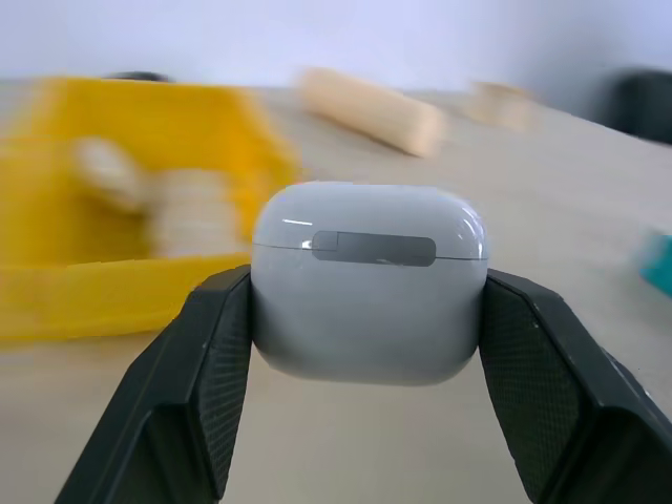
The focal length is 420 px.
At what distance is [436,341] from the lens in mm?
87

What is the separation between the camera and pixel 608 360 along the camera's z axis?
0.061 m

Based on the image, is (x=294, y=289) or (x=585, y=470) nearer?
(x=585, y=470)

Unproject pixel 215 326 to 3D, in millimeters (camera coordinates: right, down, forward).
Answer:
(-20, 12, 70)

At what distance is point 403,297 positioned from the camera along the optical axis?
0.086 metres

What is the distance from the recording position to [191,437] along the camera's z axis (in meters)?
0.060

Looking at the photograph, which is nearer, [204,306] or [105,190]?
[204,306]

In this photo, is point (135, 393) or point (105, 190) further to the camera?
point (105, 190)

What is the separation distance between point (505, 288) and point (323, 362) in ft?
0.133

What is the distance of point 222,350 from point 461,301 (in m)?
0.049

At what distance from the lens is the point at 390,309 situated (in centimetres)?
8.6

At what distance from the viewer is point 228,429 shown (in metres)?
0.071

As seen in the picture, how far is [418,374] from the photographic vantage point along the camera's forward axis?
3.47 inches

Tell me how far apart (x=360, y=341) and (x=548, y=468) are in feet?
0.130

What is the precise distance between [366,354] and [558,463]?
39mm

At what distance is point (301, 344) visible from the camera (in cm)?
8.8

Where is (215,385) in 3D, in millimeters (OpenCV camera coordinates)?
(-19, 21, 66)

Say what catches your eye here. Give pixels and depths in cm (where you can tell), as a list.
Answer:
- yellow bin (138,209)
- white case (370,281): 8.6 cm
